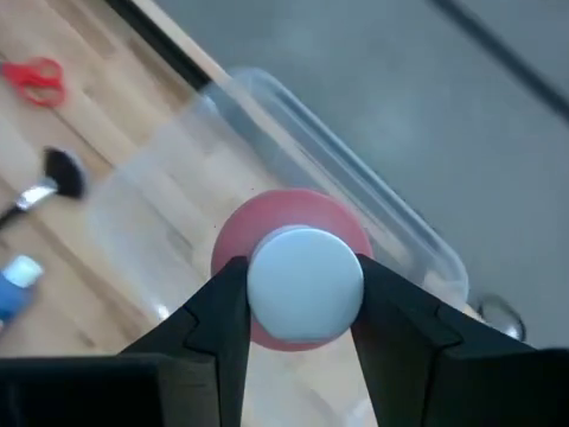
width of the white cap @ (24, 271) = 1.2 inches
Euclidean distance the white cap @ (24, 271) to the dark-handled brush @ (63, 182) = 4.1 inches
